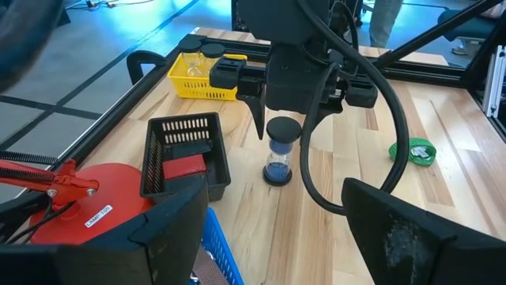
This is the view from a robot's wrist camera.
For a robot that picked up the red block @ 188,165, which way would it carry it to reach the small hourglass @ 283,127, left or right in the frame?
[A] right [B] left
A
Does moving the gripper forward 5 inches result in the fingertips passing the red block @ 188,165?
[A] No [B] Yes
A
